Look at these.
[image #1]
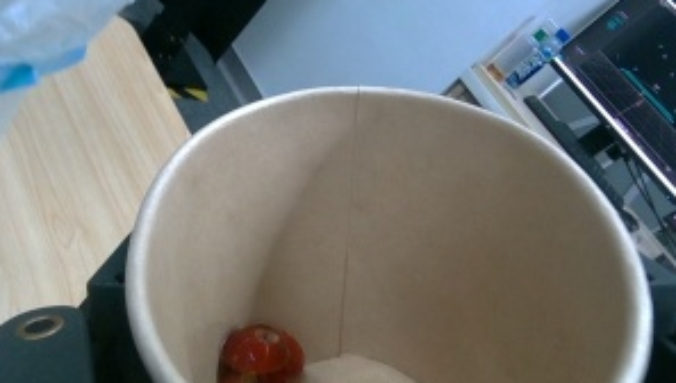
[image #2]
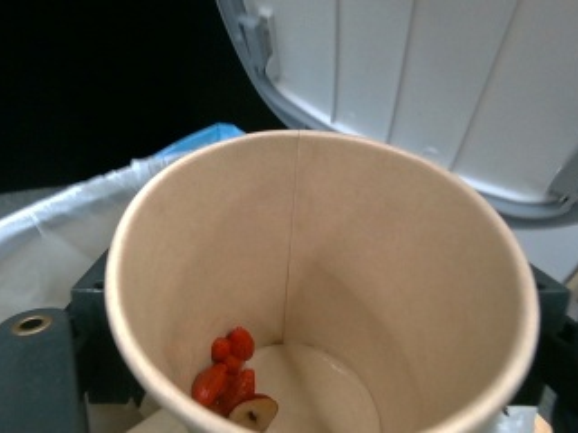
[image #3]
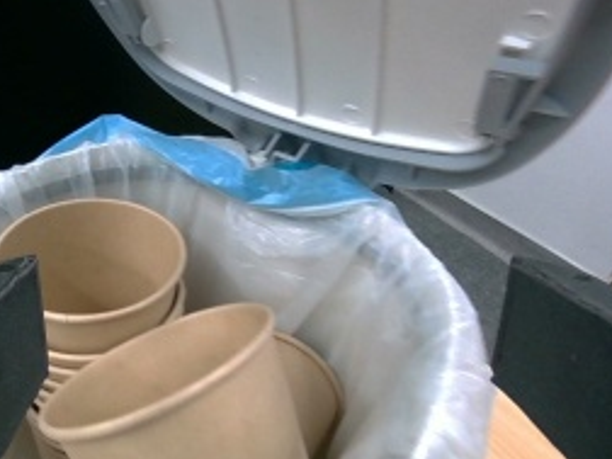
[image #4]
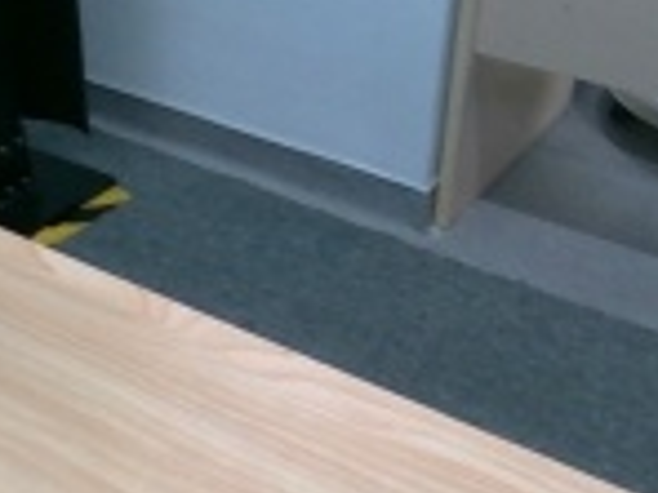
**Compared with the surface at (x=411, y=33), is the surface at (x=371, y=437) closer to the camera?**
Yes

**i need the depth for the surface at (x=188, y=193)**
70.7 inches

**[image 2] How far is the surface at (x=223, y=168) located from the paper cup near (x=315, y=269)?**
2.1 inches

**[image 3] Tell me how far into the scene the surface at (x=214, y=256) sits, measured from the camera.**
9.9 inches

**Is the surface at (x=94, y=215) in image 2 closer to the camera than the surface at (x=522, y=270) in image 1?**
No

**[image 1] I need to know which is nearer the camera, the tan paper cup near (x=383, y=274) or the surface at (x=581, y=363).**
The surface at (x=581, y=363)

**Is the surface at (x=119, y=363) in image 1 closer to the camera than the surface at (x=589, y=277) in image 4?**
Yes

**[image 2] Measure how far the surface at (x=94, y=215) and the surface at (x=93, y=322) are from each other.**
5.0 inches

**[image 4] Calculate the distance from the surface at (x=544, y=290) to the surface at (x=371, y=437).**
46.0 inches

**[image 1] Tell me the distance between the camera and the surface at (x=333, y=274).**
5.1 inches

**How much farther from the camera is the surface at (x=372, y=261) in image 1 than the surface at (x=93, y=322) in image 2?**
2.3 inches

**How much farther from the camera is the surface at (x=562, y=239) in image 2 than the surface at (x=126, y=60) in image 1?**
30.4 inches

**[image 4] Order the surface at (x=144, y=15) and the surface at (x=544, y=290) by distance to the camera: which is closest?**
The surface at (x=544, y=290)

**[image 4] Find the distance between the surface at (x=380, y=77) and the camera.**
64.1 inches

